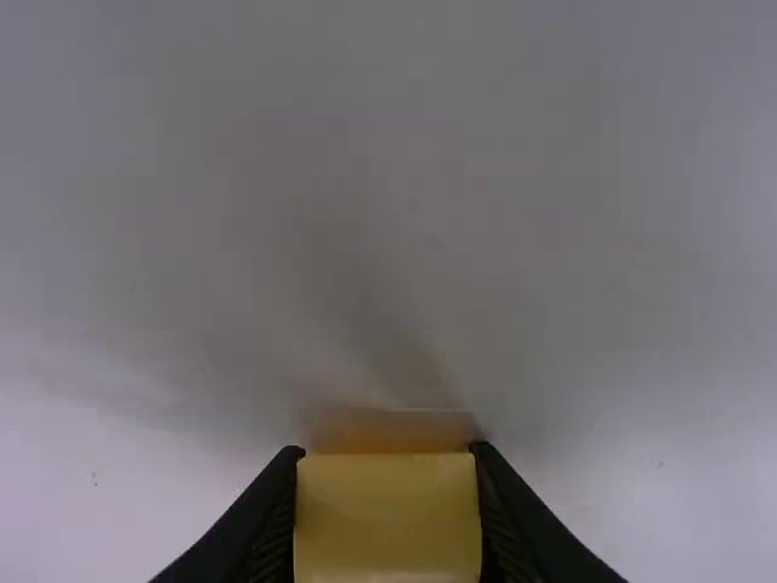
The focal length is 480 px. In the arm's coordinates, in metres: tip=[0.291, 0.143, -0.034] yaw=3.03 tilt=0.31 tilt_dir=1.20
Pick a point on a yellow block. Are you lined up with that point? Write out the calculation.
Yellow block: at (389, 524)
Going straight down, the gripper lands at: (395, 443)
Gap right in the picture ≈ 0.000 m
Gap up in the picture ≈ 0.008 m (as if seen from straight overhead; perspective puts the point's pixel below the landing spot)
Picture right, in the arm's axes = (cos(yaw), sin(yaw)) = (cos(3.03), sin(3.03)) = (-0.994, 0.111)
Picture up, in the arm's axes = (-sin(yaw), cos(yaw)) = (-0.111, -0.994)
Move = gap right × picture right + gap up × picture up = 0.000 × (-0.994, 0.111) + 0.008 × (-0.111, -0.994) = (-0.001, -0.008) m
Target = tip + move = (0.291, 0.143) + (-0.001, -0.008) = (0.290, 0.135) m
Distance to move = √((-0.001)² + (-0.008)²) = 0.008 m
Lined up (within 0.02 m)? 0.008 < 0.02, so yes
